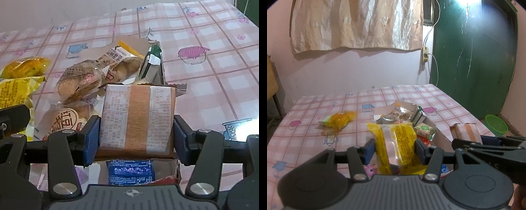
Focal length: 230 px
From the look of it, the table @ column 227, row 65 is 0.392 m from the camera.
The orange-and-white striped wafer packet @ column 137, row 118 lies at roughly 0.128 m from the camera.
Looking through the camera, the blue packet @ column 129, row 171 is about 0.241 m away.
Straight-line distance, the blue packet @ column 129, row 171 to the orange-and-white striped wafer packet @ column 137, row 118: 0.130 m.
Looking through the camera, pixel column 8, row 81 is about 0.182 m away.
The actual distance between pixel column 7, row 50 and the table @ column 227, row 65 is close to 0.564 m.
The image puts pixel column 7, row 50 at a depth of 0.581 m.
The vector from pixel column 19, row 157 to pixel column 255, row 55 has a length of 0.437 m.
